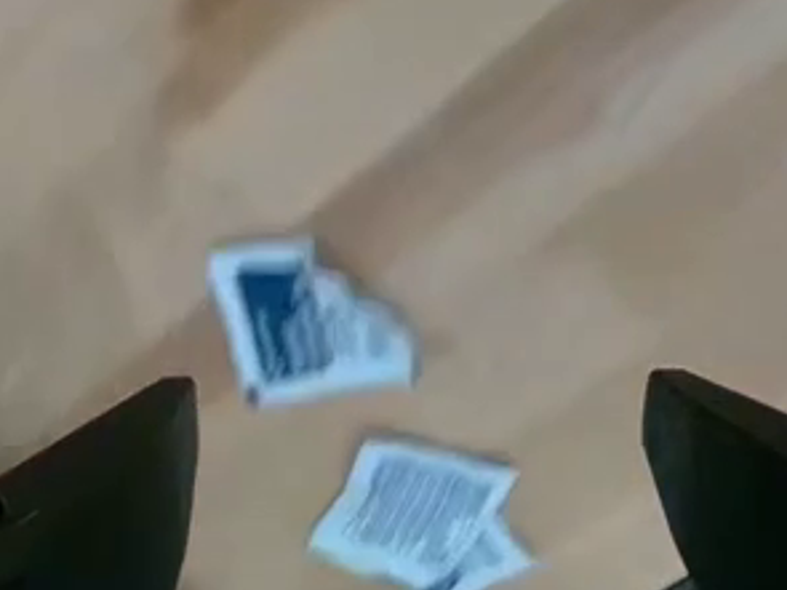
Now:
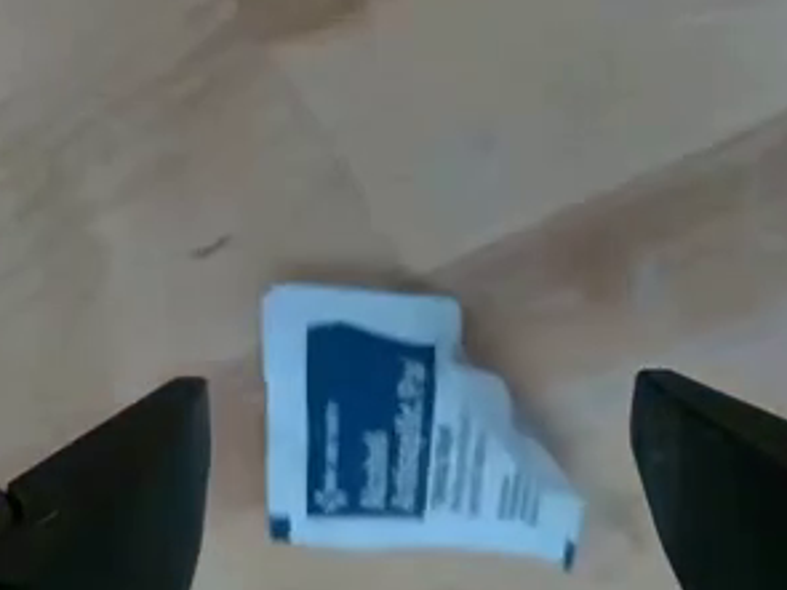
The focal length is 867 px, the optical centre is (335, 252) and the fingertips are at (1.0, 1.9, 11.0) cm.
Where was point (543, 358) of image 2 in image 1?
[364, 258]
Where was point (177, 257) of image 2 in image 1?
[156, 250]
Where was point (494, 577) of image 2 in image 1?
[380, 400]
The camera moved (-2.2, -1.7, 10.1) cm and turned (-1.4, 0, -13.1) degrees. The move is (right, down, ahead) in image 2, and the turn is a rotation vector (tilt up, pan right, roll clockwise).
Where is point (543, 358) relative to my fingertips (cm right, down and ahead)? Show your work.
Same point in image 1: (364, 258)
Lens distortion: small
With the camera's turn undone = (364, 258) rotated by (1.4, 0, 13.1) degrees = (364, 243)
Parallax in x = 364 - 543 = -179 px
Pixels from centre = 364 - 335 = 29 px
Depth = (focal length * move right - pixels from centre * move ahead) / parallax = (867 * (-2.2) - 29 * 10.1) / (-179) = (-1907.4 - 292.9) / (-179) = -2200.3 / (-179) = 12.3 cm
Right of the camera = (x - centre x) * depth / focal length = (543 - 335) * 12.3 / 867 = 3.0 cm
Down from the camera = (y - centre y) * depth / focal length = (358 - 252) * 12.3 / 867 = 1.5 cm
From the fingertips = (right, down, depth) - fingertips = (3.0, 1.5, 12.3) - (1.0, 1.9, 11.0) = (2.0, -0.4, 1.3) cm
Between the fingers? maybe
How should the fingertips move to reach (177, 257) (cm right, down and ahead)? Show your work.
Same point in image 1: (156, 250)
Lens distortion: small
With the camera's turn undone = (156, 250) rotated by (1.4, 0, 13.1) degrees = (163, 188)
Parallax in y = 188 - 257 = -69 px
Pixels from centre = 188 - 252 = -64 px
Depth = (focal length * move down - pixels from centre * move ahead) / parallax = (867 * (-1.7) - (-64) * 10.1) / (-69) = (-1473.9 - (-646.4)) / (-69) = -827.5 / (-69) = 12.0 cm
Right of the camera = (x - centre x) * depth / focal length = (177 - 335) * 12.0 / 867 = -2.2 cm
Down from the camera = (y - centre y) * depth / focal length = (257 - 252) * 12.0 / 867 = 0.1 cm
From the fingertips = (right, down, depth) - fingertips = (-2.2, 0.1, 12.0) - (1.0, 1.9, 11.0) = (-3.2, -1.8, 1.0) cm
Between the fingers? maybe
